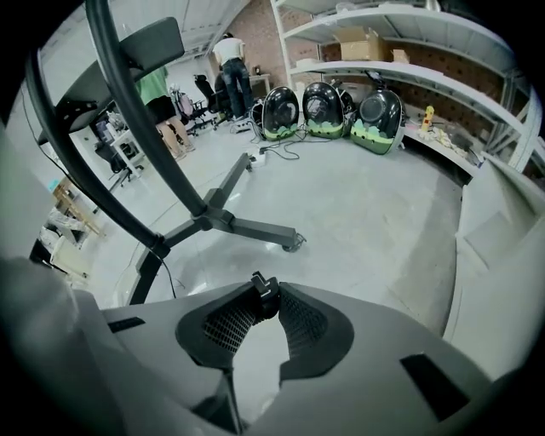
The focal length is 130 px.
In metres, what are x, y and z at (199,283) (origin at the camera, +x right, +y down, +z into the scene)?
(-0.227, 0.205, 0.363)

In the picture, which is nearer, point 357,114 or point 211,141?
point 357,114

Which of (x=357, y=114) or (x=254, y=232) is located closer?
(x=254, y=232)

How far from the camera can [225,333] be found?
6.0 centimetres

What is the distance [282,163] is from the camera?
0.711 metres

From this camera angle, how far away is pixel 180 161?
1.284 metres

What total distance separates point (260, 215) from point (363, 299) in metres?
0.424

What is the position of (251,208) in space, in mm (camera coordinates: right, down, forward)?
(-75, -48, 524)

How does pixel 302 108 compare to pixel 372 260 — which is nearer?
pixel 372 260

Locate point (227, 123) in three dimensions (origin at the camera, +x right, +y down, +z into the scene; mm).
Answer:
(-846, -1949, 2170)

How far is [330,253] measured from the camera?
0.349 metres

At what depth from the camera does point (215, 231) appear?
1.585ft

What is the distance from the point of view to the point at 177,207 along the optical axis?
65.2 centimetres

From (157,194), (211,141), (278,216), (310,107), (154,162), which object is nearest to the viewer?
(154,162)

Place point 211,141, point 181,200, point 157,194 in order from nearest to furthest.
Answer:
1. point 181,200
2. point 157,194
3. point 211,141

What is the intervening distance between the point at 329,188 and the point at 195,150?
1.703 metres

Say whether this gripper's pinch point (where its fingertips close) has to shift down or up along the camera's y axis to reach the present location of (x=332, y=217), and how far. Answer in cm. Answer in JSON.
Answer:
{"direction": "up", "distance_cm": 6.1}

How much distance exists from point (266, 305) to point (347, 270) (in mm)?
310

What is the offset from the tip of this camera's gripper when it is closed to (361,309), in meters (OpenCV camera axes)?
(0.056, -0.005, -0.054)

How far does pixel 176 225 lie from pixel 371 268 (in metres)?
0.799

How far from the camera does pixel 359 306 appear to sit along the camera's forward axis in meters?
0.055

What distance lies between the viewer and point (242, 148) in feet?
3.335

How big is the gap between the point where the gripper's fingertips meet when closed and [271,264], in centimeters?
26.9

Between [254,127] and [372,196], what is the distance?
1.019 metres

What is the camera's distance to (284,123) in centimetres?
82.8

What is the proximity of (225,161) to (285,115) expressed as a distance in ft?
1.841

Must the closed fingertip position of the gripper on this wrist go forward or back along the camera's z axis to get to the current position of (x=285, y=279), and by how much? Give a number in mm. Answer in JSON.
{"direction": "forward", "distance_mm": 223}
